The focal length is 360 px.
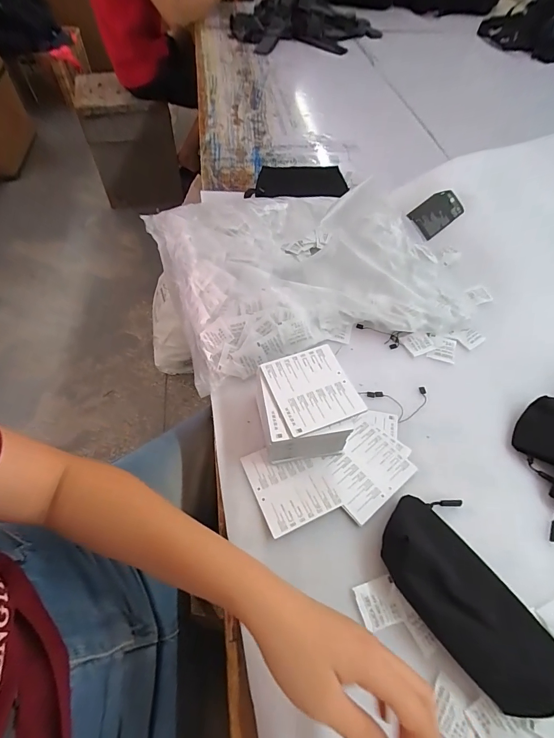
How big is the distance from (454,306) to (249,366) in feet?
1.134

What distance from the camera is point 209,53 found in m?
1.223

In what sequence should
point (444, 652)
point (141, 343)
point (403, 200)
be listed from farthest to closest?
point (141, 343)
point (403, 200)
point (444, 652)

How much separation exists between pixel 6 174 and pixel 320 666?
2780mm

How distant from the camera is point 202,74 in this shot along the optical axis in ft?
3.588

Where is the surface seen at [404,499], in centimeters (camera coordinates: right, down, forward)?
(14.4, 14.8, 40.5)

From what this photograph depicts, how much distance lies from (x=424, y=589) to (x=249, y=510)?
18.6cm

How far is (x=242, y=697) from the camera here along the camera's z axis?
12.45 inches

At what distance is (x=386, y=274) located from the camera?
538 millimetres

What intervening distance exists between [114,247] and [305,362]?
175.8 centimetres

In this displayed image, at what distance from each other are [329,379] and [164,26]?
1.804 m

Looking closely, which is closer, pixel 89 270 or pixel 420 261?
pixel 420 261

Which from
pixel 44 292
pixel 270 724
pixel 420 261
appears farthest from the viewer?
pixel 44 292

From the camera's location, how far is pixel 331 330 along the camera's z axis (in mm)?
539

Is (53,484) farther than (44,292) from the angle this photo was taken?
No

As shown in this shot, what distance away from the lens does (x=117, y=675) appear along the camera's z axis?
306mm

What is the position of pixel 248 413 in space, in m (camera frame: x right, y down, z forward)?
(-0.037, 0.058, 0.462)

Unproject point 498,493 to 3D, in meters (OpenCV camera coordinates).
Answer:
(0.261, 0.147, 0.420)

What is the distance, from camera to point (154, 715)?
0.342 metres

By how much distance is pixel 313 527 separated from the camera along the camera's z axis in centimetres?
39.2

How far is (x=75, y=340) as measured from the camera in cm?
155.4

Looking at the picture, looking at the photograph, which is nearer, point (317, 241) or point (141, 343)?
point (317, 241)

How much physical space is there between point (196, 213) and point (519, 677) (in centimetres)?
70.0
